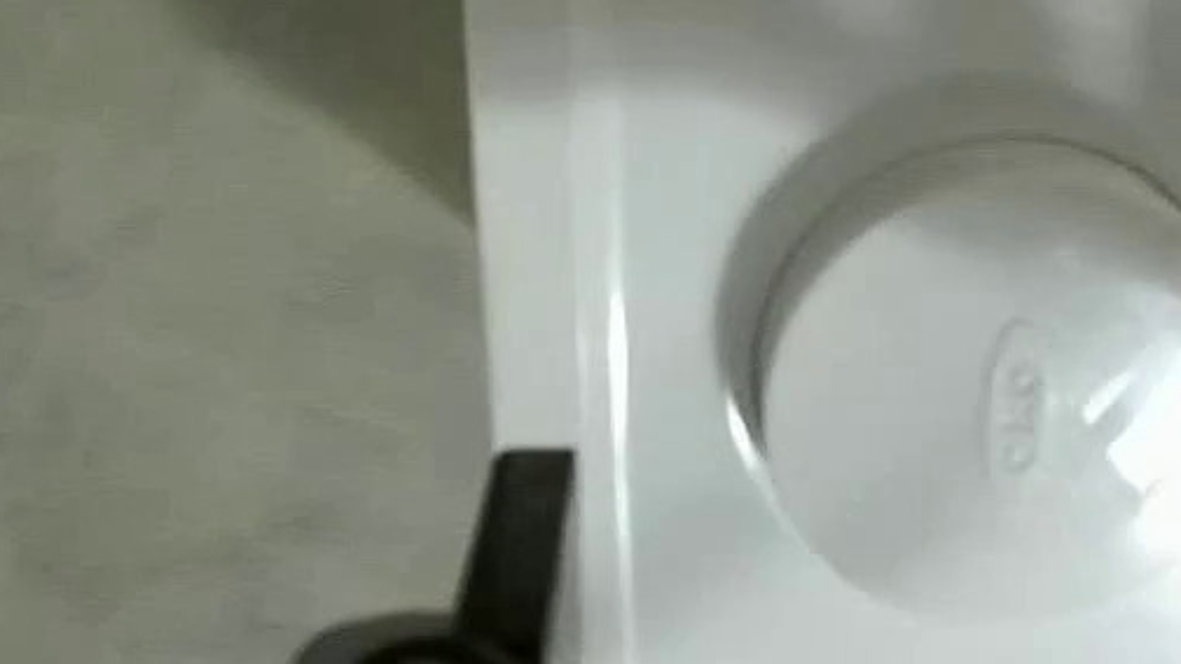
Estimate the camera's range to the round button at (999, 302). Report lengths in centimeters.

Approximately 17.5 cm.

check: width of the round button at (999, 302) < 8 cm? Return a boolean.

True

